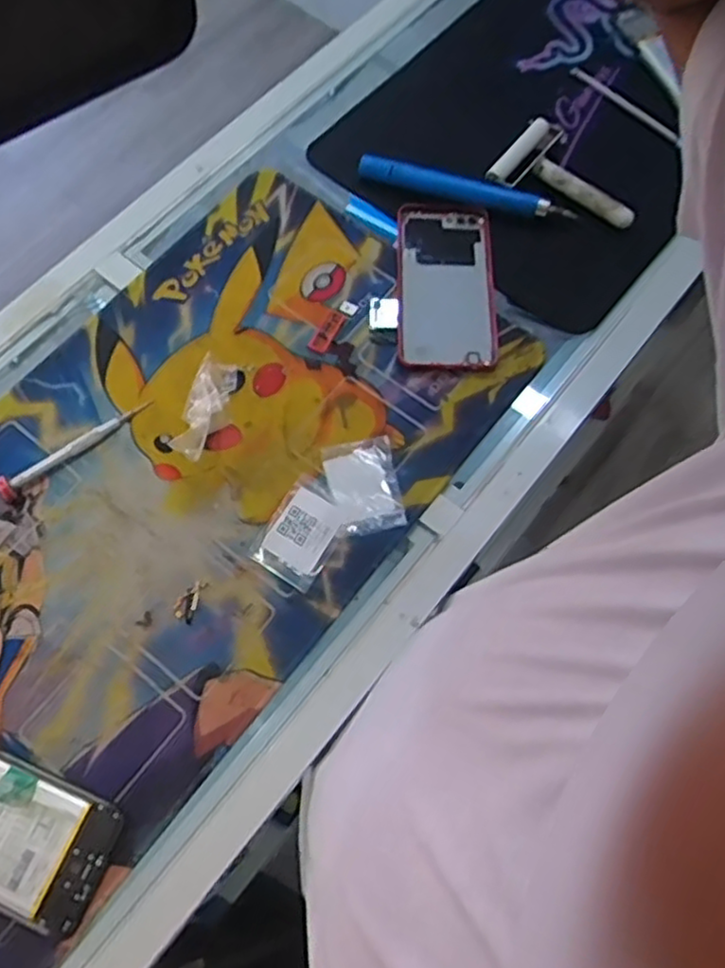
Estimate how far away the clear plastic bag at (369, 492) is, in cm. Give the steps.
Edge pixels: (352, 442), (372, 533)
Physical size ≈ 6.6 cm
Size in pixels = √((372 - 352)² + (533 - 442)²) = 93 px
Focal length ≈ 700 px
Depth = focal length · physical size / size in pixels = 700 · 6.6 / 93 = 49.7 cm
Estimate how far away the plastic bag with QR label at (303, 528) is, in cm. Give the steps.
Edge pixels: (324, 480), (265, 570)
Physical size ≈ 7.4 cm
Size in pixels = √((324 - 265)² + (570 - 480)²) = 108 px
Depth = focal length · physical size / size in pixels = 700 · 7.4 / 108 = 48.0 cm
